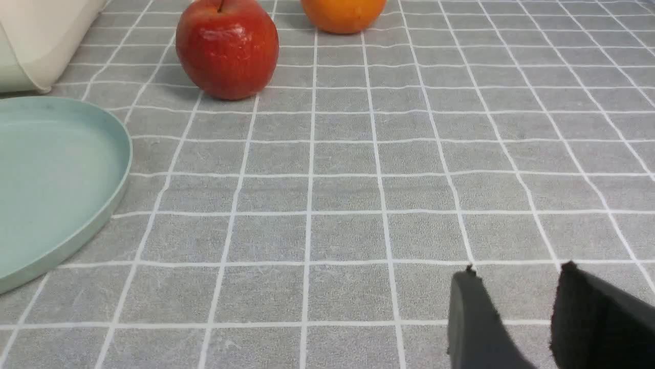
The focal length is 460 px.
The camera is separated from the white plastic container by 14.0 in.
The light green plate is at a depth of 12.8 in.
